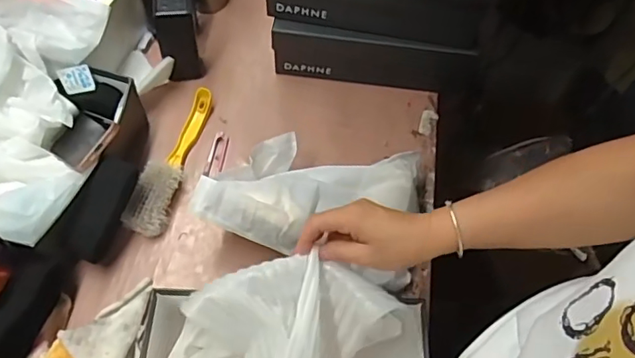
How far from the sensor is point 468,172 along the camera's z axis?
126.4cm

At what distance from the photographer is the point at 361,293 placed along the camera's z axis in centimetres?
50.4

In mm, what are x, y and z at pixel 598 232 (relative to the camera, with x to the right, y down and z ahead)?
(243, 46, 453)

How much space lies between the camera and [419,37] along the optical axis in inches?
29.31

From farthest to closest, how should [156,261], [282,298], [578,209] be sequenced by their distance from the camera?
[156,261]
[282,298]
[578,209]

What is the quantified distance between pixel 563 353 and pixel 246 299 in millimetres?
283

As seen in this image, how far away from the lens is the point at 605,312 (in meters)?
0.282

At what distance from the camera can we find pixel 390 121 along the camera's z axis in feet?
2.655

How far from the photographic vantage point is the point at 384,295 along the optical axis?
0.508 m

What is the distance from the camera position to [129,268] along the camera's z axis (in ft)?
2.176

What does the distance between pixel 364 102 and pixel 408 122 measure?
0.075 m

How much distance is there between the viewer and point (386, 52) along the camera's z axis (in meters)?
0.768

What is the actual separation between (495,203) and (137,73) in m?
0.599

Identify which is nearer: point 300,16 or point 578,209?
point 578,209

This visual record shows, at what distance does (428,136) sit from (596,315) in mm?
523

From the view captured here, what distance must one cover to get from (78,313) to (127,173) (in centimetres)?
17.8

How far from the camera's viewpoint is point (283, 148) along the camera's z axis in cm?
69.1

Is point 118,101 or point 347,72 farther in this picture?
point 347,72

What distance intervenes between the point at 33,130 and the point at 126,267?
21.1 cm

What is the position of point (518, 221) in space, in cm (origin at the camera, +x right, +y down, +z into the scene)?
(18.1, 3.9, 47.2)

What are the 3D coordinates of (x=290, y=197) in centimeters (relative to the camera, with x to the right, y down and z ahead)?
(-3.2, 2.2, 63.4)

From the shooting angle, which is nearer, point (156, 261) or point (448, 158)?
point (156, 261)

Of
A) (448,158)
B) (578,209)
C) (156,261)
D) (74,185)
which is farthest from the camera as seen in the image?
(448,158)
